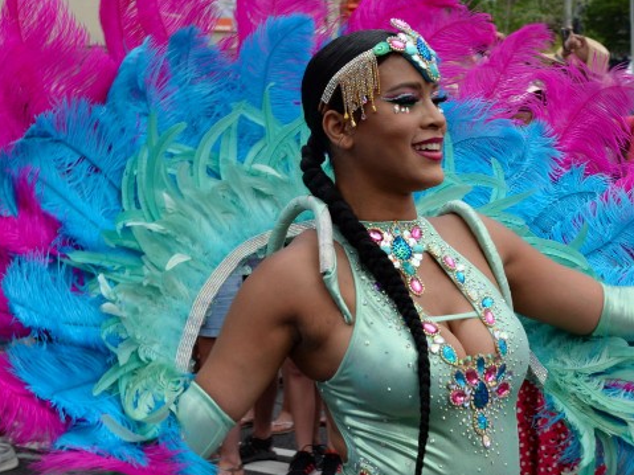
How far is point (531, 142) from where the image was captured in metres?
3.30

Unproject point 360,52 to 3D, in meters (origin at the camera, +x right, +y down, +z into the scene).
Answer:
(0.08, -0.35, 2.57)

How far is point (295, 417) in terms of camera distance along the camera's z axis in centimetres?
648

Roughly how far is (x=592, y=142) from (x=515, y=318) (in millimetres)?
931

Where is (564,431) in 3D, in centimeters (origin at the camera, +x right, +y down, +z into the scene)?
(56, 44, 310)

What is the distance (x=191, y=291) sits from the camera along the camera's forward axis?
2.82 meters

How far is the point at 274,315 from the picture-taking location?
2.54 meters

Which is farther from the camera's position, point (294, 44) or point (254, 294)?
point (294, 44)

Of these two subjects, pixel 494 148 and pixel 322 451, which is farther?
pixel 322 451

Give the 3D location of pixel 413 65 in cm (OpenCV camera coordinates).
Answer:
(18, -33, 260)

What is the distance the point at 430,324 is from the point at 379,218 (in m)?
0.24

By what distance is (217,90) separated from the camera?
3040 mm

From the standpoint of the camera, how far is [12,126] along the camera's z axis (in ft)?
9.32

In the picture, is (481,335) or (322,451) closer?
(481,335)

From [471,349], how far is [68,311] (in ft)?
2.55

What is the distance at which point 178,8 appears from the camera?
302 centimetres

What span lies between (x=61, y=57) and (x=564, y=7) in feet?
114

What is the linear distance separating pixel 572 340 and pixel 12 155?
1240 millimetres

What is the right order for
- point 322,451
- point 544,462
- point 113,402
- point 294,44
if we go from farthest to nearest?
point 322,451
point 544,462
point 294,44
point 113,402

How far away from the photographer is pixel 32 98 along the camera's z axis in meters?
2.86

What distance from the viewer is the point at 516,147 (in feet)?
10.7

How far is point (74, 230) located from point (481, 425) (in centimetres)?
90

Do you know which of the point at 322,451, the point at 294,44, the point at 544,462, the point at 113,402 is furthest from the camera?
the point at 322,451
